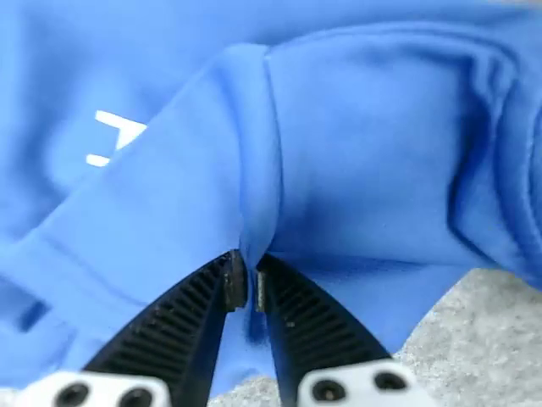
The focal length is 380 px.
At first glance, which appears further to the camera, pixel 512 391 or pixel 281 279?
pixel 512 391

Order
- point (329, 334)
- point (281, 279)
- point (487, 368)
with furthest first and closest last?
point (487, 368)
point (281, 279)
point (329, 334)

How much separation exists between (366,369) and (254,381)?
5.13 inches

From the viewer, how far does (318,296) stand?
10.4 cm

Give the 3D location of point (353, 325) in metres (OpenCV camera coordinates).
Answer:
(0.022, 0.030, 0.092)

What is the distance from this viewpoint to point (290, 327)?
9.2 centimetres

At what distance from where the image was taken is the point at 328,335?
0.089 metres

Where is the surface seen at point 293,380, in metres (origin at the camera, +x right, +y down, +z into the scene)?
(0.006, 0.036, 0.077)

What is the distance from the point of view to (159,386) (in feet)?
0.238

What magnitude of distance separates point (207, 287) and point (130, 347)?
2.9cm

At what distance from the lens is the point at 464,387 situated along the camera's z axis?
0.200 m

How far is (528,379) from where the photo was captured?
0.198m

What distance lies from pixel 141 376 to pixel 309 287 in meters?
0.049

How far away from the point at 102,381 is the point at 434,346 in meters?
0.167

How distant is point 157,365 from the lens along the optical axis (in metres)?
0.083

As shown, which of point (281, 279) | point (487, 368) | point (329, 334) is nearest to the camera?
point (329, 334)

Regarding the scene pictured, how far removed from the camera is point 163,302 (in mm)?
103

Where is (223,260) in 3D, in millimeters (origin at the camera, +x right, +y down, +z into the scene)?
(-12, 20, 127)

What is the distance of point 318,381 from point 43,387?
51 millimetres

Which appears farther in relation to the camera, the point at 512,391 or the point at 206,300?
the point at 512,391

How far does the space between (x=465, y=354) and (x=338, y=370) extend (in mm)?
150

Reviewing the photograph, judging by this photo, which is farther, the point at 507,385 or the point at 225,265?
the point at 507,385

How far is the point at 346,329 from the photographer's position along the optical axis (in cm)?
9.1
